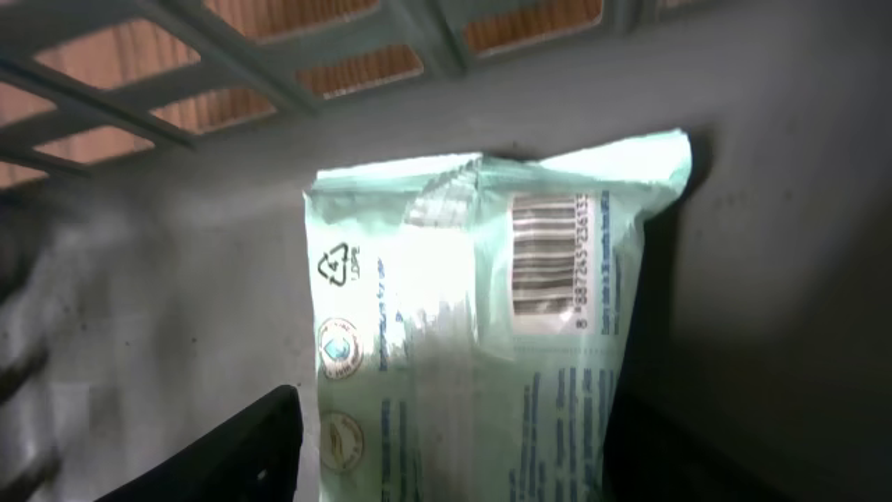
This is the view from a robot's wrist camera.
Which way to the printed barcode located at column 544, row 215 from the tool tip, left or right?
right
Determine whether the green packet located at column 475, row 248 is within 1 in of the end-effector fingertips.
no
